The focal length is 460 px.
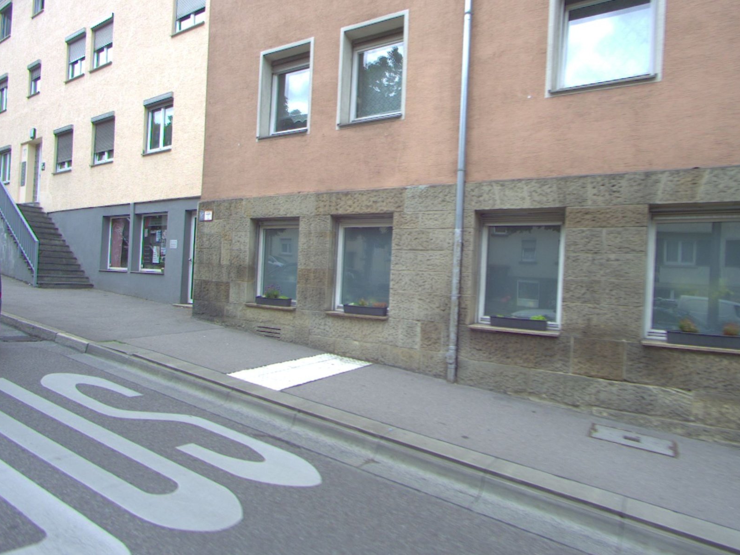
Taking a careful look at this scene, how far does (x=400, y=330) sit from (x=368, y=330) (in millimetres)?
572

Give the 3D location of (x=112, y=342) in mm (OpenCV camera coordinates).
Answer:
(-3873, 941, 7090)

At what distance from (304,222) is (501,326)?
3.76m

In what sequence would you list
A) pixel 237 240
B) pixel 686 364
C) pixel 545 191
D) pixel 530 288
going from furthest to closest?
1. pixel 237 240
2. pixel 530 288
3. pixel 545 191
4. pixel 686 364

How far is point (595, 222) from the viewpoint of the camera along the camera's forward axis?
5390 millimetres

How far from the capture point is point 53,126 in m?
15.8

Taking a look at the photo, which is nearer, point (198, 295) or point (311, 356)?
point (311, 356)

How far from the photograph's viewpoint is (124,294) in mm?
12721

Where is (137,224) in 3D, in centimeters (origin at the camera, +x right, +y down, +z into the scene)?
(-623, -136, 1270)

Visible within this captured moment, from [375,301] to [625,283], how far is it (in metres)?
3.68

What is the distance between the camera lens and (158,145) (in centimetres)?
1369

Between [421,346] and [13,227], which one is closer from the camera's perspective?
[421,346]

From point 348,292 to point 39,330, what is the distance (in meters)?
4.94

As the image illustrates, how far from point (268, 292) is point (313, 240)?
51.2 inches

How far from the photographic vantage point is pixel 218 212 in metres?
9.08

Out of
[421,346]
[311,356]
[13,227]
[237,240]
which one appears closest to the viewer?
[421,346]

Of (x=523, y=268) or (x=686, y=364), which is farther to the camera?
(x=523, y=268)

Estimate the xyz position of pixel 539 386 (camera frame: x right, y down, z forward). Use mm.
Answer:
(2160, 1330, 5654)

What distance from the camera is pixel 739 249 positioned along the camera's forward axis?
16.2 ft

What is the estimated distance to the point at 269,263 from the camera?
8.84m

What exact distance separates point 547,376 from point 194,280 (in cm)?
871

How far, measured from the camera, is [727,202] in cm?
475

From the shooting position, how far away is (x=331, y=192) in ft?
25.1
